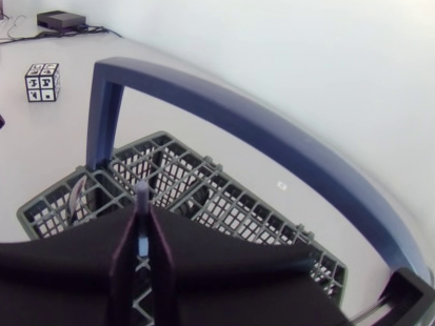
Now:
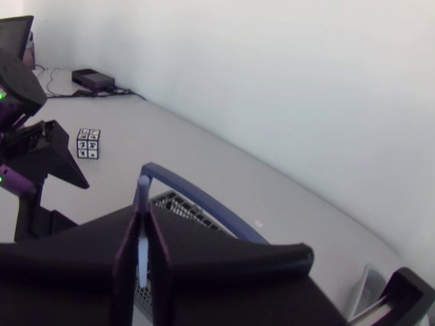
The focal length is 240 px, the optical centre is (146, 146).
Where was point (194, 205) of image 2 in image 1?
[206, 158]
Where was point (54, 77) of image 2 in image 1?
[17, 23]
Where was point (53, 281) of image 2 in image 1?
on the gripper
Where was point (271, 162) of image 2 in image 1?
[280, 107]
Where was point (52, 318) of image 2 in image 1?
on the gripper
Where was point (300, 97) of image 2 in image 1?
[318, 28]
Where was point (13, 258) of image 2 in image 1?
on the gripper
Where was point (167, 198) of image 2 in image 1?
[155, 145]
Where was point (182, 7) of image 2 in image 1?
out of view
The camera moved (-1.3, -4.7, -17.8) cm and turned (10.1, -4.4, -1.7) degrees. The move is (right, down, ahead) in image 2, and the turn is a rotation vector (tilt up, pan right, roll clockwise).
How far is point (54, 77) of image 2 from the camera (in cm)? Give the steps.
Match in image 1: (17, 23)
Lens distortion: too large to triangulate
Estimated depth ≈ 126.7 cm
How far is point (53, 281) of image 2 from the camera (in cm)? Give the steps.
Match in image 1: it moves with the camera, so can't triangulate
Estimated depth ≈ 3.7 cm
